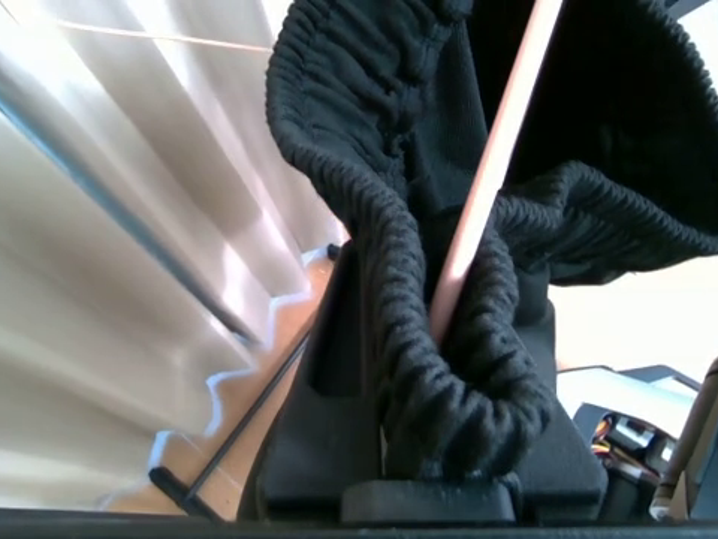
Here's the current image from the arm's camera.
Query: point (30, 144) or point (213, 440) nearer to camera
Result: Point (30, 144)
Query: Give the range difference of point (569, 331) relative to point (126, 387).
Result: Approx. 0.358 meters
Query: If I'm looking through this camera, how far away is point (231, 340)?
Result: Approx. 1.200 meters
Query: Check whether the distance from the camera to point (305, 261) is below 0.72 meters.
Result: No
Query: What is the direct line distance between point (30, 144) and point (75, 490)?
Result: Approx. 0.850 meters
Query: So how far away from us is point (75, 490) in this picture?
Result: Approx. 1.089 meters
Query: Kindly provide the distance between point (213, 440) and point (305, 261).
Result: Approx. 0.564 meters
